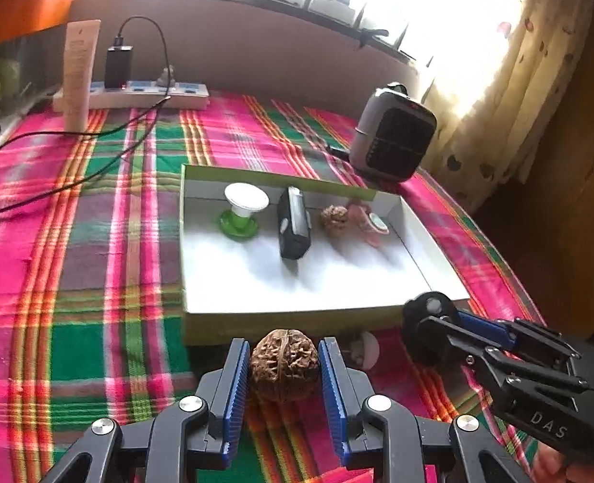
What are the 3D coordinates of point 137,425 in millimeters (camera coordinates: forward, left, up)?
(63, 45, -51)

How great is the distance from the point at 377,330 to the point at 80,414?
0.211 meters

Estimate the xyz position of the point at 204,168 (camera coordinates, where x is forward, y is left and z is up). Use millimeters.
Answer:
(238, 78, 63)

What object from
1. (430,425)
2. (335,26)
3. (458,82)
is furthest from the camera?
(458,82)

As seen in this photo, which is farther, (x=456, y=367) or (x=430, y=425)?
(x=456, y=367)

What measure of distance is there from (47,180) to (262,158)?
25.0 cm

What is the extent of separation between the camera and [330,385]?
3.37 inches

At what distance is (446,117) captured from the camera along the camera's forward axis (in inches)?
29.91

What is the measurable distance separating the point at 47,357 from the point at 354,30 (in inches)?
31.39

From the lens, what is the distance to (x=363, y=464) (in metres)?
0.060

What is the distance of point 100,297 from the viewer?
0.158 meters

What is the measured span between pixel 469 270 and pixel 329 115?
46.1 centimetres

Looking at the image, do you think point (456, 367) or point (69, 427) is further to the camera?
point (456, 367)

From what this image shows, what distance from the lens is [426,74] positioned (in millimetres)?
700

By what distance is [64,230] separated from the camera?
181 millimetres

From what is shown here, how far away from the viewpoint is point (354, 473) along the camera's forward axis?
5.20 inches

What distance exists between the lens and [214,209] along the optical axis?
25.2 cm

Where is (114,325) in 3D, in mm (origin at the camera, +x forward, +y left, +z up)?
(149, 110, -49)

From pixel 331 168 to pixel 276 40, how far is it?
14.99 inches

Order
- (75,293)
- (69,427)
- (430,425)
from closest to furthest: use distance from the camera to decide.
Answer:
(430,425) → (69,427) → (75,293)

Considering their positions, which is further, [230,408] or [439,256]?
[439,256]

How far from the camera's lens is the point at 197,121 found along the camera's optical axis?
381 mm

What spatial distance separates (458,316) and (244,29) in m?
0.638
